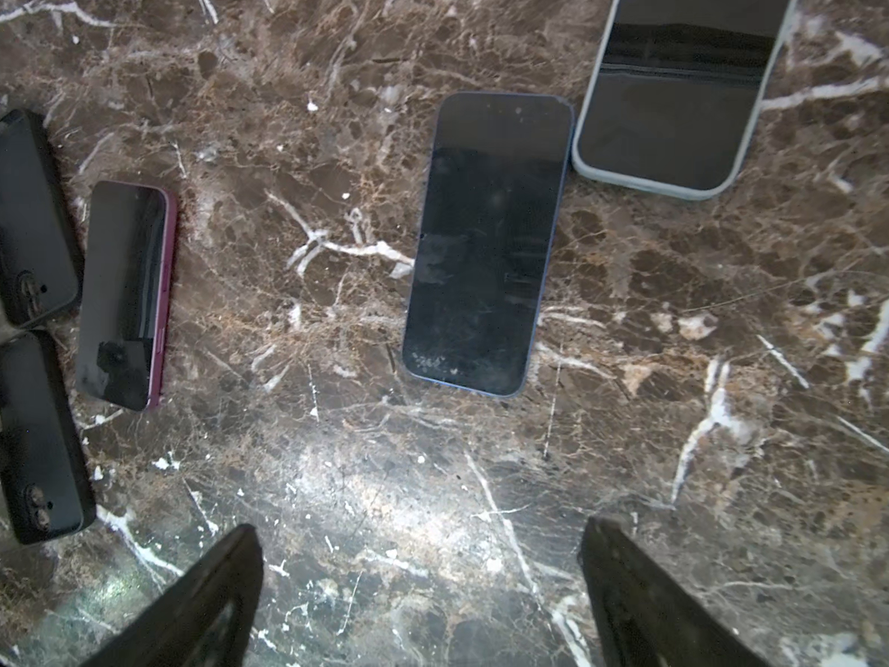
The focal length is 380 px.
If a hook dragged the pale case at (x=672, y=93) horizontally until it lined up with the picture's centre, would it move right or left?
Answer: left
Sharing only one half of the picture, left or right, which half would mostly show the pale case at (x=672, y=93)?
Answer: right
